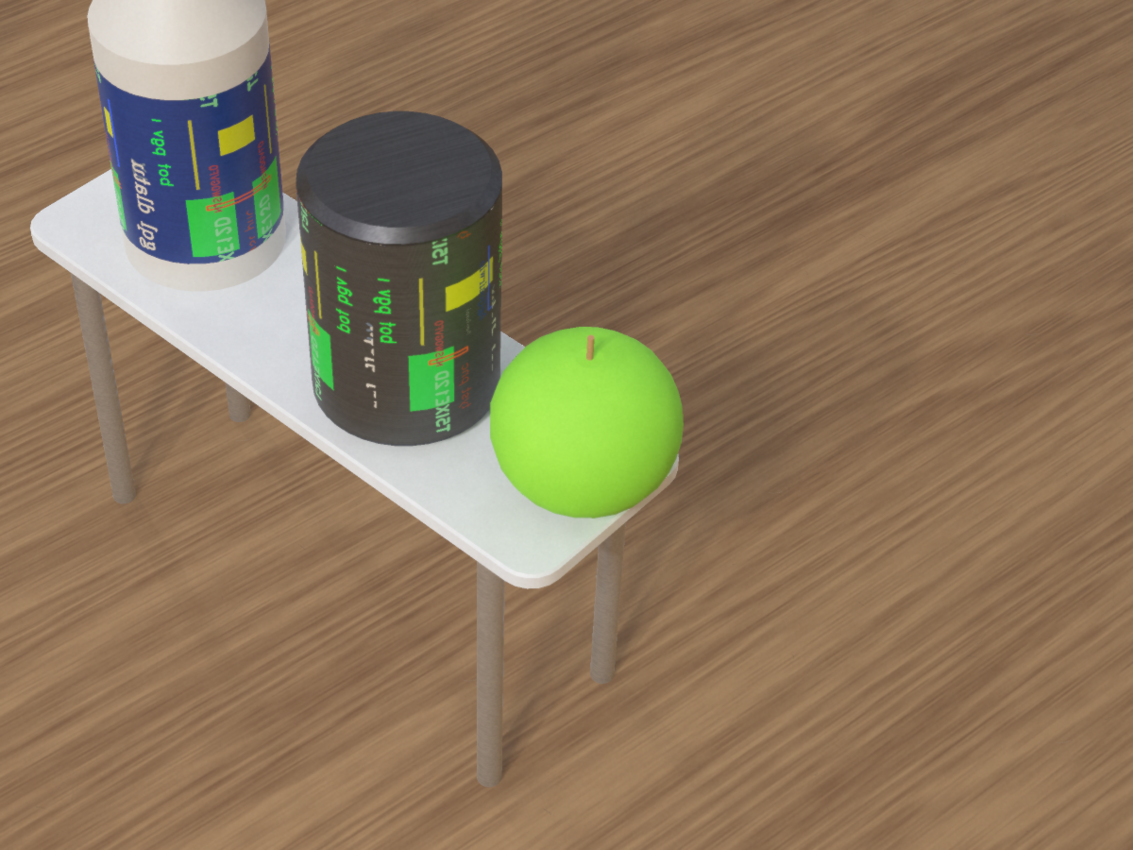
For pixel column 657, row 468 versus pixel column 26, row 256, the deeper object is pixel column 26, row 256.
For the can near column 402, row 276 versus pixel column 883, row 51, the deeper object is pixel column 883, row 51.
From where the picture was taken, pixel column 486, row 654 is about 80.7 centimetres away.
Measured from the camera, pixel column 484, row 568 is 77.0 centimetres away.
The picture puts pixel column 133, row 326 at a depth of 106.2 centimetres.
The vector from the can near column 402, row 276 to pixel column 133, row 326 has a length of 37.7 centimetres.
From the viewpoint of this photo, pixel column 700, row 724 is 89.8 centimetres away.
